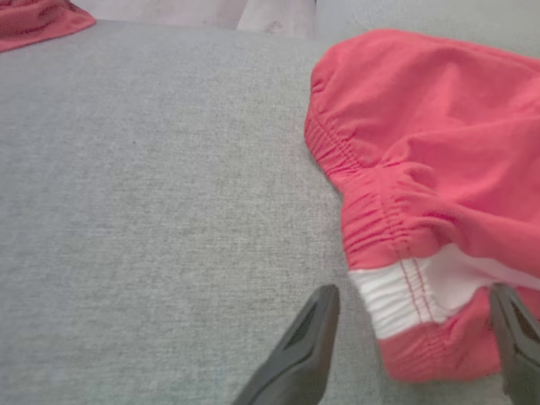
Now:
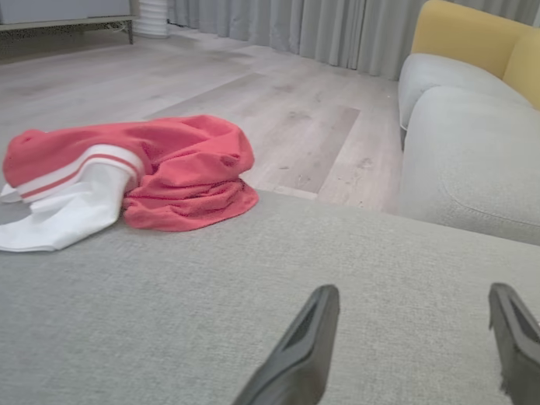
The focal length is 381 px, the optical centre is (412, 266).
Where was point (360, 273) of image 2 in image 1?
[225, 78]
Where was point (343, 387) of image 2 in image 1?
[197, 186]
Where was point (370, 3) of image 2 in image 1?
out of view
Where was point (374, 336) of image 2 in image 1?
[241, 136]
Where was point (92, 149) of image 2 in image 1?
out of view
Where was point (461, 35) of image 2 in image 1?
out of view
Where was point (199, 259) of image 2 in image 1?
[2, 79]
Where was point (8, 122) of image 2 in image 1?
out of view
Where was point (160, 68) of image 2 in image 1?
out of view
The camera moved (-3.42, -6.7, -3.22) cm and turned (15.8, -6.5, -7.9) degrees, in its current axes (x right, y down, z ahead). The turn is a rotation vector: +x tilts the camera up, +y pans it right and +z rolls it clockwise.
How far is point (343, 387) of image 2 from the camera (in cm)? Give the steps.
Match in image 1: (197, 186)
Lens distortion: small
Corrected for the turn = (197, 186) rotated by (-15.8, 6.5, 7.9) degrees = (261, 270)
Shift in y = 270 - 387 = -117 px
Pixels from centre = 270 - 266 = 4 px
Depth = (focal length × move down - pixels from centre × move ahead) / shift = (381 × (-6.7) - 4 × (-3.22)) / (-117) = (-2552.7 - (-12.88)) / (-117) = -2539.82 / (-117) = 21.7 cm
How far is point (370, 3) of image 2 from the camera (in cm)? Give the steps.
Match in image 1: out of view, so can't triangulate
Depth by eye ≈ 313.9 cm
